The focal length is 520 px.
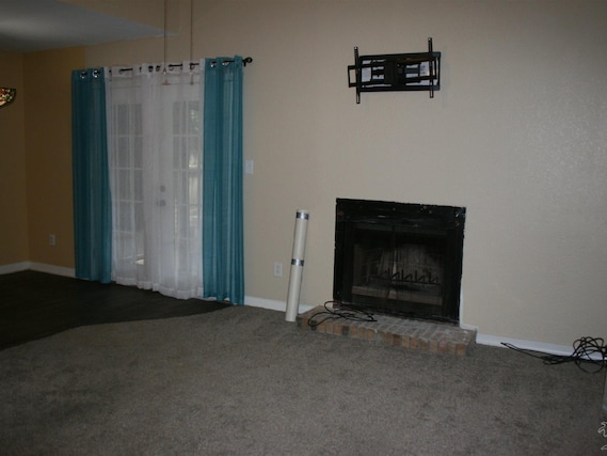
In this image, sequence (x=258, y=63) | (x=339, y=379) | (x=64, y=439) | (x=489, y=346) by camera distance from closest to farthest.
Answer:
1. (x=64, y=439)
2. (x=339, y=379)
3. (x=489, y=346)
4. (x=258, y=63)

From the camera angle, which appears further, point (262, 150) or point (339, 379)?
point (262, 150)

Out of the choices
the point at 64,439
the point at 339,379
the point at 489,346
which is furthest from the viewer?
the point at 489,346

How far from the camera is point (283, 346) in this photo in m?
3.40

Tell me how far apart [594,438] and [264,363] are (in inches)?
69.2

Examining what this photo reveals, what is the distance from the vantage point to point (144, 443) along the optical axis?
2229 millimetres

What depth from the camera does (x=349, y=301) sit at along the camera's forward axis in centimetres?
400

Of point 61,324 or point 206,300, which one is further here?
point 206,300

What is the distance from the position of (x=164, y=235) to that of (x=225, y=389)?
2.15 meters

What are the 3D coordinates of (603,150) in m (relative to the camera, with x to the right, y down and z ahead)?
(1.87, -0.49, 3.16)

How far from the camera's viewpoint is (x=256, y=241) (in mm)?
4363

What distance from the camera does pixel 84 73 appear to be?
16.1 ft

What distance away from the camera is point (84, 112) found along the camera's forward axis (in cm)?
495

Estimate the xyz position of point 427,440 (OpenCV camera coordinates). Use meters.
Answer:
(0.55, 0.94, 2.28)

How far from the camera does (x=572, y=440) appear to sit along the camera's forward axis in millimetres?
2290

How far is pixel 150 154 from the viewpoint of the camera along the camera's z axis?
461cm

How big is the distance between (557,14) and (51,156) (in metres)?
4.79

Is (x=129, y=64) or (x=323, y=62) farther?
(x=129, y=64)

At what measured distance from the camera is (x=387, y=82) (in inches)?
143

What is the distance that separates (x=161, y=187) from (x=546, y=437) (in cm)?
354

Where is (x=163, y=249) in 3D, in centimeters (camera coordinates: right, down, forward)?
(-124, 19, 460)

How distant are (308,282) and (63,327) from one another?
1.83 m

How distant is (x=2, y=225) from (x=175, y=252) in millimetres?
2162
